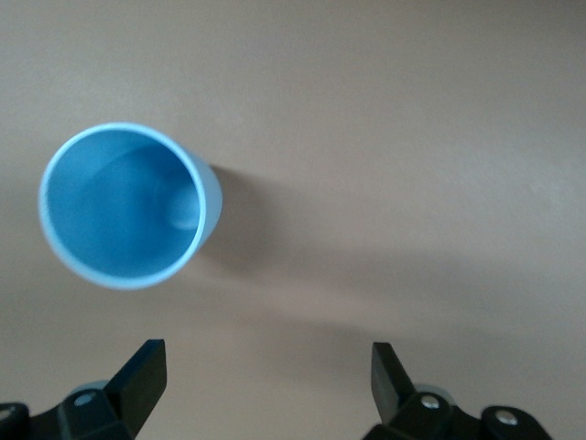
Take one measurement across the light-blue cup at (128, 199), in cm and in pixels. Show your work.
Real size ≈ 8.1 cm
Edges: (78, 274), (170, 138)
Size in the image = √((170 − 78)² + (274 − 138)²) = 164 px
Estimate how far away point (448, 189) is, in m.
0.270
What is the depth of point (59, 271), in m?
0.277
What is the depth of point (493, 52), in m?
0.259
